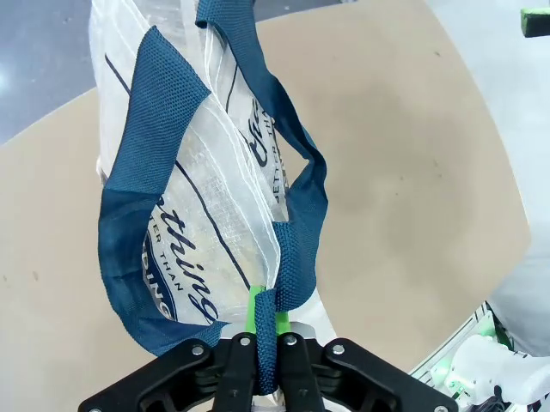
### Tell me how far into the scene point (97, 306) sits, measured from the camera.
34 centimetres

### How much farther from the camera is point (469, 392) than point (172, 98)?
48 centimetres

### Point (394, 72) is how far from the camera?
45 centimetres

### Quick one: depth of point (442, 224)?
46 centimetres

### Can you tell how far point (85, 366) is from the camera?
33 centimetres

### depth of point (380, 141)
44 centimetres

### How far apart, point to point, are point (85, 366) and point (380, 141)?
53 centimetres

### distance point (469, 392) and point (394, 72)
74 centimetres

